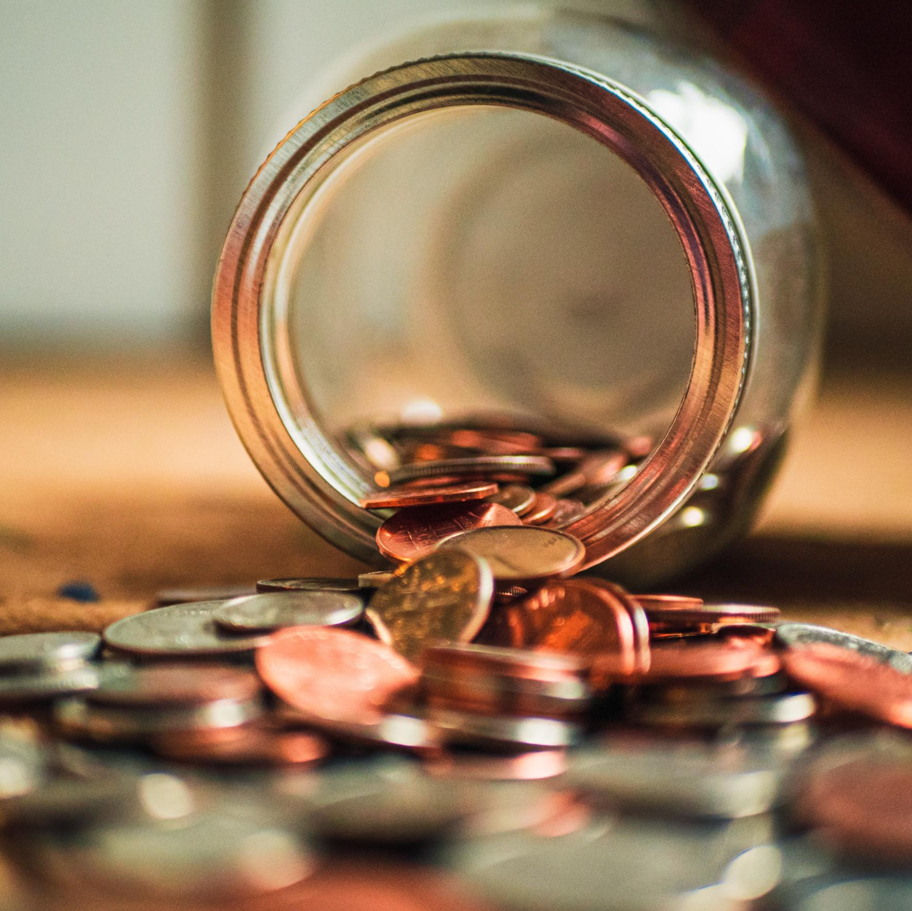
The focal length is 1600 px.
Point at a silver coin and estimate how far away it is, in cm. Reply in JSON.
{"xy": [674, 782], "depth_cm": 17.1}
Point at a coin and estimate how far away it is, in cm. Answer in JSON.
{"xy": [244, 746], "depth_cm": 17.9}
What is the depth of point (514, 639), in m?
0.204
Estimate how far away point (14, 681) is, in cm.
19.4
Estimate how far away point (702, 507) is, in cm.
24.7
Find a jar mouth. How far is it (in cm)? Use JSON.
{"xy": [413, 97], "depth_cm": 22.8}
